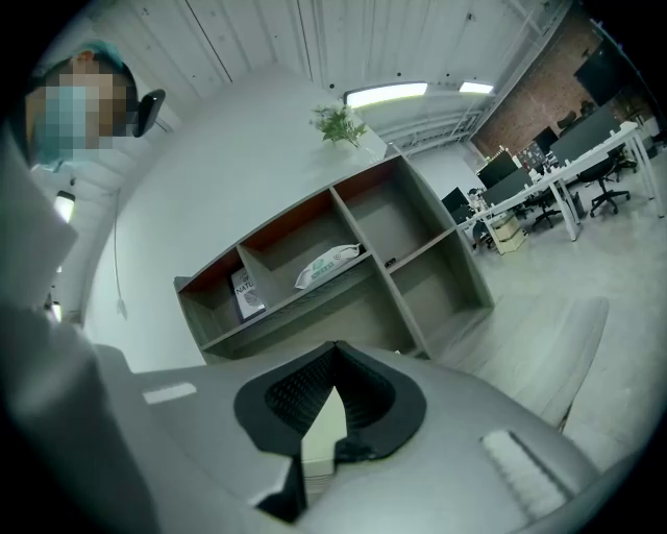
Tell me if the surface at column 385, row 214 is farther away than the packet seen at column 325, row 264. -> yes
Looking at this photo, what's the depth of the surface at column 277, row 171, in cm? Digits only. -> 57.7
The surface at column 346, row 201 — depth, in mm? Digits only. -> 549
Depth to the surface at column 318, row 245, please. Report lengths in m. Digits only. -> 0.535
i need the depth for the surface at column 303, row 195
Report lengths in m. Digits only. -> 0.558
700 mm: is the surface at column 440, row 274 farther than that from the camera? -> no
